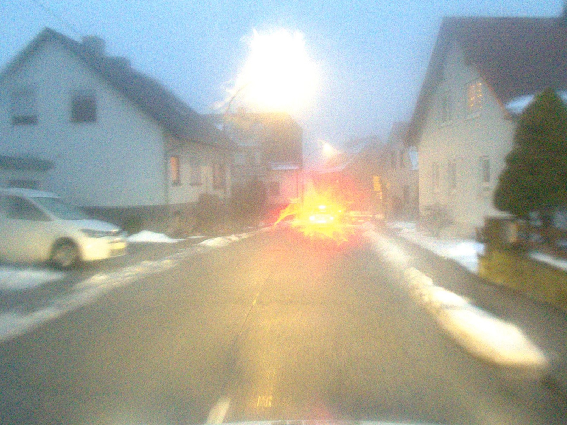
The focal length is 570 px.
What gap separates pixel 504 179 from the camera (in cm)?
1022

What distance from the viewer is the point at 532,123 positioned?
9919 millimetres

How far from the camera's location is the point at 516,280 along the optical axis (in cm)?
974

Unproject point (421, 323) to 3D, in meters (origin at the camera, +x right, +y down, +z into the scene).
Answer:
(1.84, 1.41, 7.62)

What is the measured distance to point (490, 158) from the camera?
69.3 feet

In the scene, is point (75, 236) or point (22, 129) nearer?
point (75, 236)

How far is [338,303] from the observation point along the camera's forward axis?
30.3ft

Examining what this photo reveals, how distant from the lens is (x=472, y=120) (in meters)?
22.6

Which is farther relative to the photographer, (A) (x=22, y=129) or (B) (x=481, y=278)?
(A) (x=22, y=129)

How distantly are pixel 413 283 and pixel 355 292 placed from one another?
122cm

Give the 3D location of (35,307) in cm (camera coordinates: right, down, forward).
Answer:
(-361, 132, 835)

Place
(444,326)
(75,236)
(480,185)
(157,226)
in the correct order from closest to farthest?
(444,326)
(75,236)
(480,185)
(157,226)

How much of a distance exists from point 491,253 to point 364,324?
4554mm

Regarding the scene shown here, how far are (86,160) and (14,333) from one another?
63.1ft

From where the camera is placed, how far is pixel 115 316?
26.3 feet

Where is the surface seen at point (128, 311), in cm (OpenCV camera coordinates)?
(-226, 138, 837)

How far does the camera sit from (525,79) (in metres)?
19.8

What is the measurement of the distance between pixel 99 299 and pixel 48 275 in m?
2.59

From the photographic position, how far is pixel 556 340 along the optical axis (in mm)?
6300

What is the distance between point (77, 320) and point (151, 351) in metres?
2.03

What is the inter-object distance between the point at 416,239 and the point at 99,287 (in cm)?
1489

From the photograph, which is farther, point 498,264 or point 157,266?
point 157,266

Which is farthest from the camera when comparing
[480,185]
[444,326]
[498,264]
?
[480,185]
